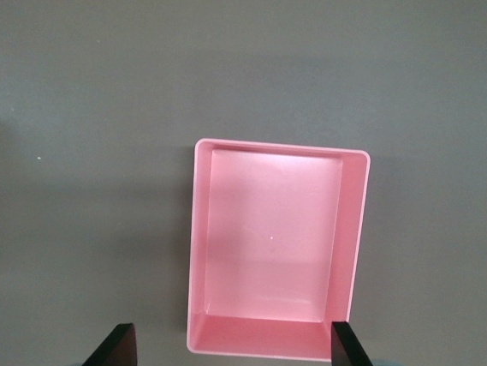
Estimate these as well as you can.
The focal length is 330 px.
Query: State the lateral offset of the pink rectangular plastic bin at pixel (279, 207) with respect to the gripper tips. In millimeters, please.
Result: 56 millimeters to the right
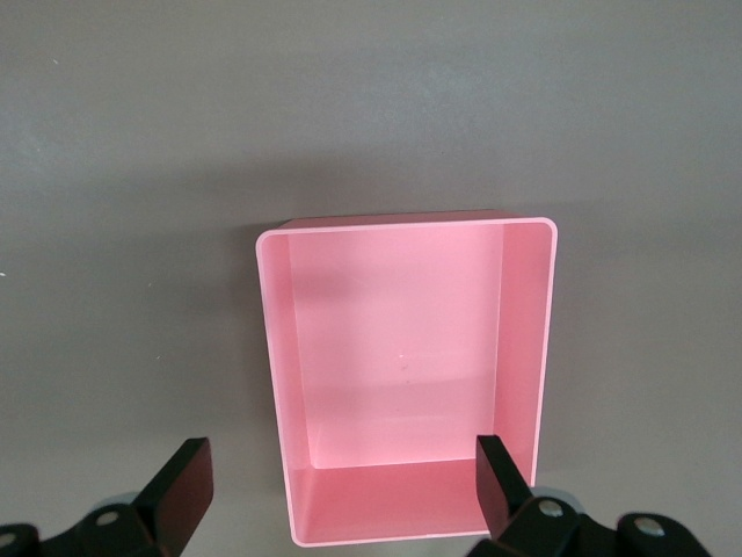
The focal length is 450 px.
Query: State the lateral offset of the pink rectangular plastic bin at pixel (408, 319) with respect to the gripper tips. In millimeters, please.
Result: 51 millimeters to the right
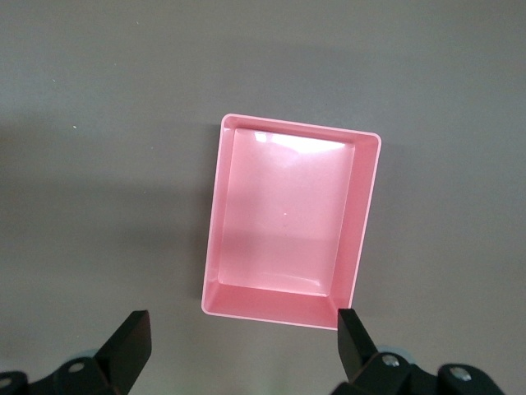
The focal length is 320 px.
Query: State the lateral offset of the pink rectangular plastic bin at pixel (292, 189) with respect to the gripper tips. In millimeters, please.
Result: 66 millimeters to the right
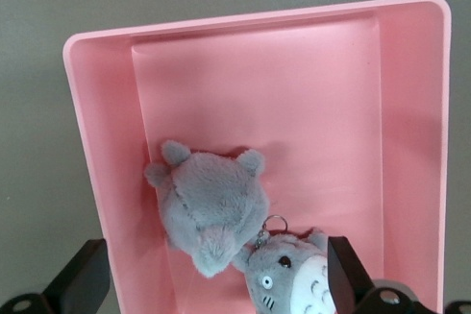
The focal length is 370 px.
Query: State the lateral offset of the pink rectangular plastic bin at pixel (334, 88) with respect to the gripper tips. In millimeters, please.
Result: 95 millimeters to the right
